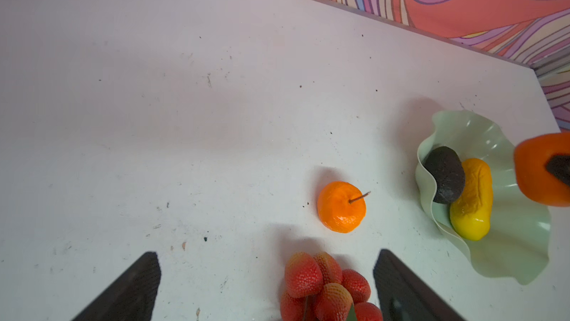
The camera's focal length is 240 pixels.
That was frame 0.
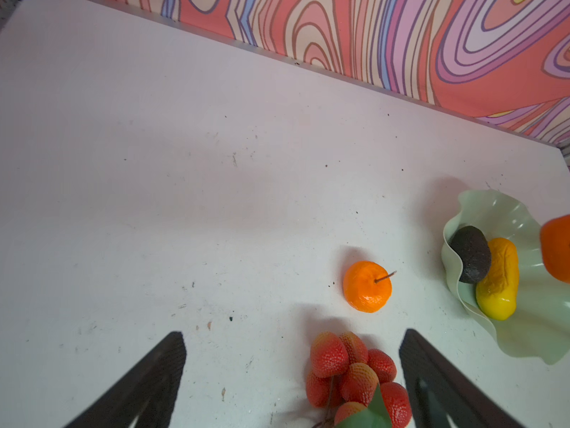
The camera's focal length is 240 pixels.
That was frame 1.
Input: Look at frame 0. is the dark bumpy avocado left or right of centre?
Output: right
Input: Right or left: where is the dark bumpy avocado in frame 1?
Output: right
